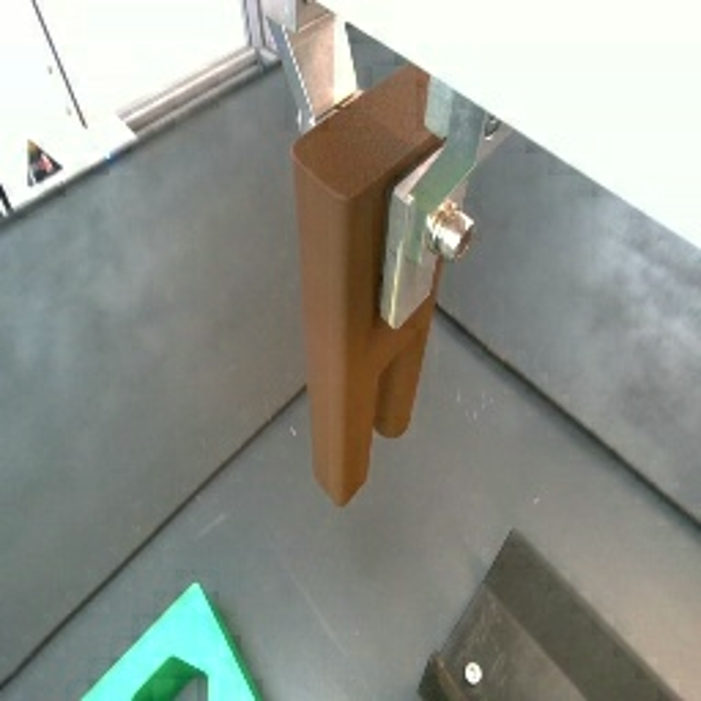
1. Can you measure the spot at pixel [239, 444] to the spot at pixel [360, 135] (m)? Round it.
0.31m
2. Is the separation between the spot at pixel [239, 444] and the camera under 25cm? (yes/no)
no
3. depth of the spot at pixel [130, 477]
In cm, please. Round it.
35cm
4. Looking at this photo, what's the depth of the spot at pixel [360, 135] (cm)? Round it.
12cm
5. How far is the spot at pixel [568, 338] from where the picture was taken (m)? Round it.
0.39m
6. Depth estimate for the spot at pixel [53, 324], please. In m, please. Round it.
0.32m
